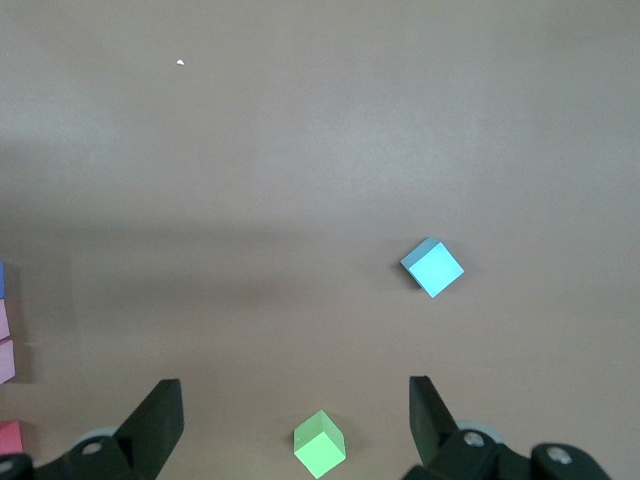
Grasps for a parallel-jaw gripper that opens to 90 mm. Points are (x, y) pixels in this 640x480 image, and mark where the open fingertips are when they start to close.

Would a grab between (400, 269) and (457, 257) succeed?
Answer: Yes

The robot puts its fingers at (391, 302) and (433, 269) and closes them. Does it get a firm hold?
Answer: No

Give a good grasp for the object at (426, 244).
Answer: [[409, 283], [451, 248]]

